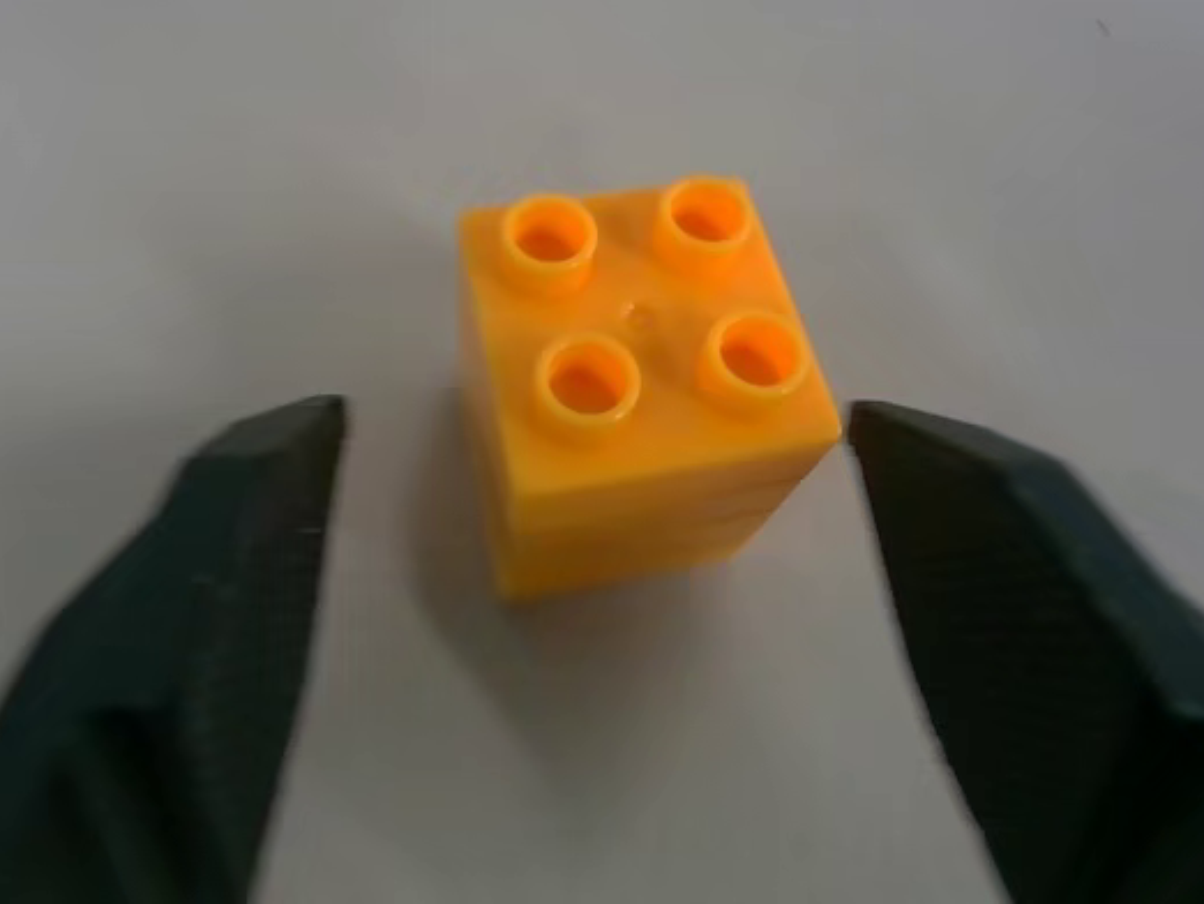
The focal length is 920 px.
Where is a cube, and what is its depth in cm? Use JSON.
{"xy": [640, 377], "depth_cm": 9.4}
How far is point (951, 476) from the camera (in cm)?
8.2
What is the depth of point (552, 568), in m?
0.11
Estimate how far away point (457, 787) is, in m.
0.10
